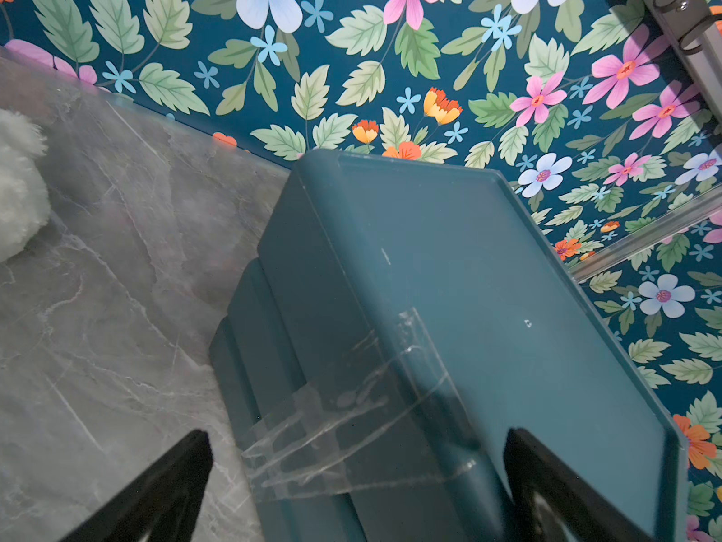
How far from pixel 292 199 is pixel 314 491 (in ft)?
0.439

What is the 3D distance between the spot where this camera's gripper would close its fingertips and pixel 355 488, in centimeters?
4.2

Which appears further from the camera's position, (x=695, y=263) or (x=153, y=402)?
(x=695, y=263)

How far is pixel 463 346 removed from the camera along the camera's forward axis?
0.385ft

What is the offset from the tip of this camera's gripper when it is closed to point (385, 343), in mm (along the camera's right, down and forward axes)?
(8, -28, 9)

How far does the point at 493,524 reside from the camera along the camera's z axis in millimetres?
87

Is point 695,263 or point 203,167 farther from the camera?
point 695,263

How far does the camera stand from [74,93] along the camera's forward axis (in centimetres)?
33.5

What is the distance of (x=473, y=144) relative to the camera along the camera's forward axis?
0.483 metres

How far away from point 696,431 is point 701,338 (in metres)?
0.168

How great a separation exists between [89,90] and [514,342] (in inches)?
19.39

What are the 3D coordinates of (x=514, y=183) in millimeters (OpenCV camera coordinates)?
(281, -151, 552)

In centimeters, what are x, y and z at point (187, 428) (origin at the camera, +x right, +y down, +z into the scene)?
(-13.9, 11.9, 24.2)

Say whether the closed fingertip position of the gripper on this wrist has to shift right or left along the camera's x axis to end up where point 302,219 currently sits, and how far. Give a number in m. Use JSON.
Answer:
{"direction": "left", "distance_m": 0.027}

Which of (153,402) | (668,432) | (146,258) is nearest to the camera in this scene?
(668,432)

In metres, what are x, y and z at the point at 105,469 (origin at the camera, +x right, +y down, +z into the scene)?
(-0.177, 0.129, 0.208)

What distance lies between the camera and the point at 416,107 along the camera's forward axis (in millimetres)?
429

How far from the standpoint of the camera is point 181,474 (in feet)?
0.257

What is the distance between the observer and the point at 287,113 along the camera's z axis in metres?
0.418

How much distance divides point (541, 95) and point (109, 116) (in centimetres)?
55.8

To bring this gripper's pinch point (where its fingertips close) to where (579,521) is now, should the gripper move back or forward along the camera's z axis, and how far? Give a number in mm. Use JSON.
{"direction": "back", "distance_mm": 32}

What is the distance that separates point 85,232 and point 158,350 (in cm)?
12.3

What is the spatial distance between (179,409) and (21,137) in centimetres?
21.6

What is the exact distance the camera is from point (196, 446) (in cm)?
8.6

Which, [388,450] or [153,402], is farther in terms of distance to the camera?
[153,402]

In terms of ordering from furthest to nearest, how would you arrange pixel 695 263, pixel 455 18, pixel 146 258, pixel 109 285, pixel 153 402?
pixel 695 263 → pixel 455 18 → pixel 146 258 → pixel 109 285 → pixel 153 402

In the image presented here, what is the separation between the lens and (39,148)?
223 millimetres
